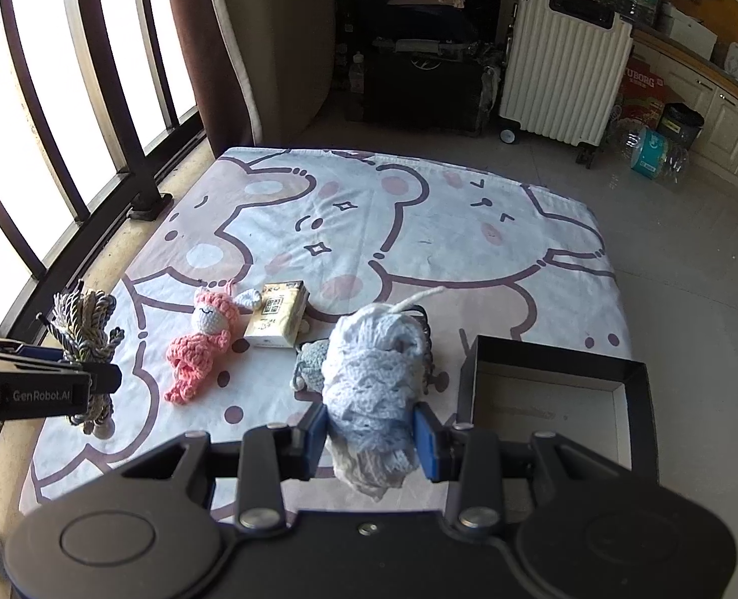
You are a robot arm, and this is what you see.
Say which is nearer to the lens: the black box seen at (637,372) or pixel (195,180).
the black box seen at (637,372)
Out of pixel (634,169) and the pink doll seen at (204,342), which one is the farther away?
pixel (634,169)
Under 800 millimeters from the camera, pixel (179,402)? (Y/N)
Y
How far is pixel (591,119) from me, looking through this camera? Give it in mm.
roughly 911 millimeters
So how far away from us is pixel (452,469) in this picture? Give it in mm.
roughly 92 millimeters
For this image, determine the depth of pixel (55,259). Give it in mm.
roughly 436 millimeters
